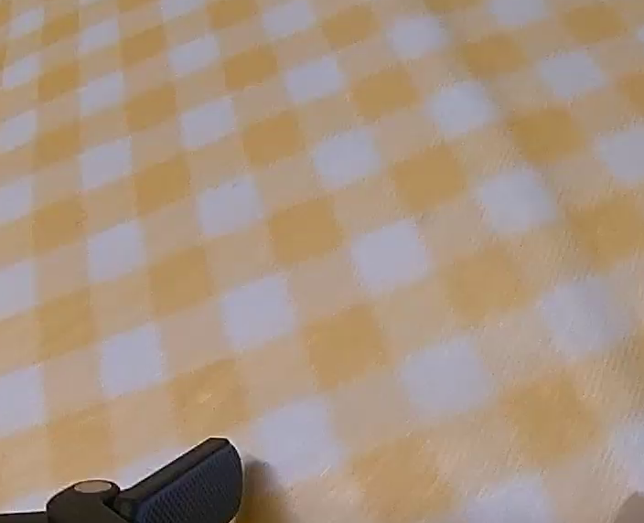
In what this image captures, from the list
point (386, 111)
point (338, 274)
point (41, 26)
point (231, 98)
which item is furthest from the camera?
point (41, 26)

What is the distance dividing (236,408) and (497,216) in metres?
0.086

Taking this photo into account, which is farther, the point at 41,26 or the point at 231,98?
the point at 41,26

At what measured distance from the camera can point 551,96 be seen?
0.198 m

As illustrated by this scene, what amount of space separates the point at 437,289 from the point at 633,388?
0.056 meters

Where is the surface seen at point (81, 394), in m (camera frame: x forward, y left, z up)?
(0.183, 0.069, -0.036)

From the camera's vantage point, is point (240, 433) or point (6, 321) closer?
point (240, 433)

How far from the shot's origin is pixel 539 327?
0.529ft

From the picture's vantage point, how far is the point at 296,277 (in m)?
0.188

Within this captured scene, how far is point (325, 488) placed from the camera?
155 millimetres

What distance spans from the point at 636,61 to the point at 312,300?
5.00 inches

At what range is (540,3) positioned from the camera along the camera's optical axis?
0.724ft

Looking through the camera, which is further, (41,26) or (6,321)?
(41,26)

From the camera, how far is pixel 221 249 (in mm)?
199

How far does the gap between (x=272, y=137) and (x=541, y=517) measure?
5.54 inches

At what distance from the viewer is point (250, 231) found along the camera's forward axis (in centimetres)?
20.0

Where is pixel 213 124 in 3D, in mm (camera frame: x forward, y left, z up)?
(228, 38, 46)

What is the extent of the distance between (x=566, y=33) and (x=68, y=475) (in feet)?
0.674

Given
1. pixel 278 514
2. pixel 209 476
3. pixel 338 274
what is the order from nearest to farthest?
pixel 209 476 < pixel 278 514 < pixel 338 274

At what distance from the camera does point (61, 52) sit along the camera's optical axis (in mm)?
273

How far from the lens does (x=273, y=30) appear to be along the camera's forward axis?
0.808 feet

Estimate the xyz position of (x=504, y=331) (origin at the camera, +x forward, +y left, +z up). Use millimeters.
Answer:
(163, -45, -17)

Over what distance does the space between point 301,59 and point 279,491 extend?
14.7cm
